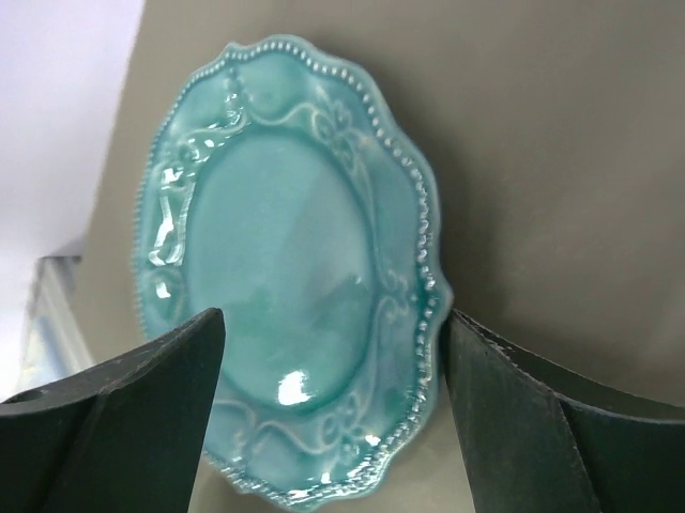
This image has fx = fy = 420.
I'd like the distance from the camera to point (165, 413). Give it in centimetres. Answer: 9.7
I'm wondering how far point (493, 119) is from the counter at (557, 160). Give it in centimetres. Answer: 2.5
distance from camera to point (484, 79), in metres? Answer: 0.136
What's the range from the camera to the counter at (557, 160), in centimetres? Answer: 12.4
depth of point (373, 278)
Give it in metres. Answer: 0.159
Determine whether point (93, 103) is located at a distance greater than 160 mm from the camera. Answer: Yep.
